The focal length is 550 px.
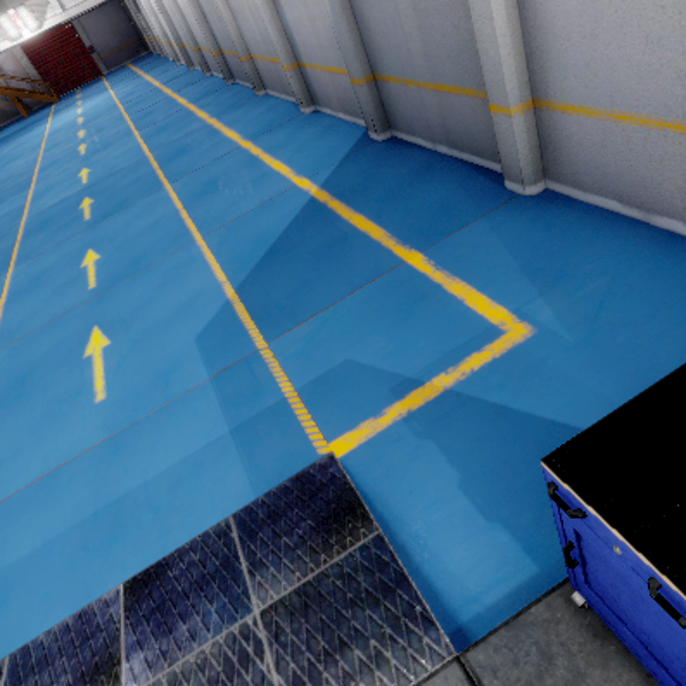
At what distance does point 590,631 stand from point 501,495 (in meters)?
1.10

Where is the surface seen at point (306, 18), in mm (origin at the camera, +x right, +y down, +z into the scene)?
(-680, -6124, 10454)

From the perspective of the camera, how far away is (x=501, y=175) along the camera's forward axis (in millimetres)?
7265

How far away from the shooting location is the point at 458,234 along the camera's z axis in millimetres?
6569

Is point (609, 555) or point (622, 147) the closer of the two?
point (609, 555)

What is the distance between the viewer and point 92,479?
18.5 ft

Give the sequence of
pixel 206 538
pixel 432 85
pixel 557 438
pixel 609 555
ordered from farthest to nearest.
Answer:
pixel 432 85
pixel 206 538
pixel 557 438
pixel 609 555

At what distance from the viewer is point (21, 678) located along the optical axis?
410 cm

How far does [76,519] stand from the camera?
207 inches

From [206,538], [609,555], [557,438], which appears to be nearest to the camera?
[609,555]

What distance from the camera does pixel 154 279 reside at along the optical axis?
29.3 feet

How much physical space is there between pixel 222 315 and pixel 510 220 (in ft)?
12.3

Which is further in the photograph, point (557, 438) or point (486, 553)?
point (557, 438)

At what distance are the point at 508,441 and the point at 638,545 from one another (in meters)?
2.26

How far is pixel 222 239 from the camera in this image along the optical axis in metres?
9.14

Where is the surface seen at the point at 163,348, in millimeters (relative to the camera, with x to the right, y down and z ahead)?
(-2308, 66, 7121)

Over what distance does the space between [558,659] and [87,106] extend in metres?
34.6

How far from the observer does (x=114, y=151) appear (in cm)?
1805

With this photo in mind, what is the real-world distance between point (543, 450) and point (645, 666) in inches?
64.1

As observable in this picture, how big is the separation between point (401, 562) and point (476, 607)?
1.89 feet

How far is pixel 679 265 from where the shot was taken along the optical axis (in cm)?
485

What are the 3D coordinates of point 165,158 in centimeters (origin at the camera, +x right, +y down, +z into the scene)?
(-475, -494, 1482)

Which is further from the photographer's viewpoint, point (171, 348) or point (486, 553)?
point (171, 348)
